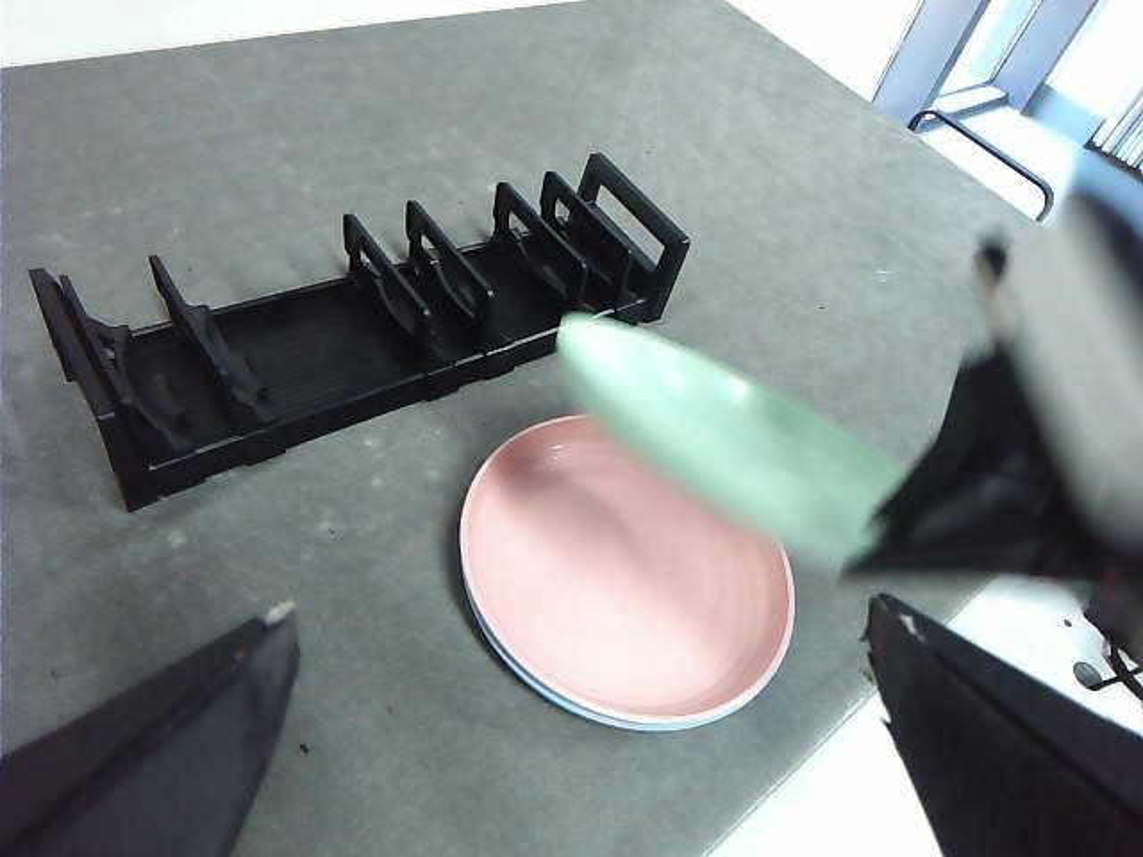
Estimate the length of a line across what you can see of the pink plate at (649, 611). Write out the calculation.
Physical span ~ 19.4 cm
Opposite edges: (469, 489), (765, 683)
Span in pixels = sqrt((765 - 469)**2 + (683 - 489)**2) = 354 px
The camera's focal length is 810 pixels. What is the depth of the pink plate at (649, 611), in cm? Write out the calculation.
Depth = focal length * physical span / span in pixels = 810 * 19.4 / 354 = 44.4 cm
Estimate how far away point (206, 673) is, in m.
0.099
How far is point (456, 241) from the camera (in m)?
0.662
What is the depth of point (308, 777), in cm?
38.4
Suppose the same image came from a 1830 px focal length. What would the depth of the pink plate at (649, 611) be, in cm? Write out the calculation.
Depth = focal length * physical span / span in pixels = 1830 * 19.4 / 354 = 100.3 cm
